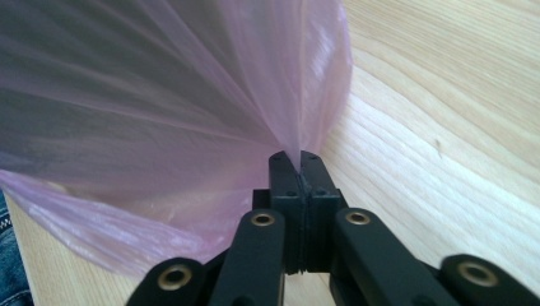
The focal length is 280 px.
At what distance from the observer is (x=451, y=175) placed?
0.459 ft

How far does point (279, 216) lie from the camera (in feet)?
0.232

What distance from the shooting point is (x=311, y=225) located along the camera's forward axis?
7.8 cm

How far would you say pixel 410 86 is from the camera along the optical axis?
16.7 centimetres

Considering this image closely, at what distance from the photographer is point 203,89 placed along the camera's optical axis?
0.170 meters

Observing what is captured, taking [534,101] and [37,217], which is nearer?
[534,101]

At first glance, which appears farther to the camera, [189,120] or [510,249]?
[189,120]

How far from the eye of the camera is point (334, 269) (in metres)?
0.074

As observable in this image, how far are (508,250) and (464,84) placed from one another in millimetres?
92

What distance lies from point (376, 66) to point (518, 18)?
93mm

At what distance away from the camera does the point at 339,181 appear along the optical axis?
15.0cm

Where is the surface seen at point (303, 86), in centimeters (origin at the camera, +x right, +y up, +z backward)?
(2.0, 4.0, -16.5)

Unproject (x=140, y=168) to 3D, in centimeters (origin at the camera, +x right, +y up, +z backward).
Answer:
(-7.8, -1.0, -16.8)

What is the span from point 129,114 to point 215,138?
61mm

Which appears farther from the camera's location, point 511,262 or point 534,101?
point 534,101

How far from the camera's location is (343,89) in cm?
17.3

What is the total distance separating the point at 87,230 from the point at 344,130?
16.1cm

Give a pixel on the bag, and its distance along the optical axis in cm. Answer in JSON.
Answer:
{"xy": [296, 137], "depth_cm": 13.5}
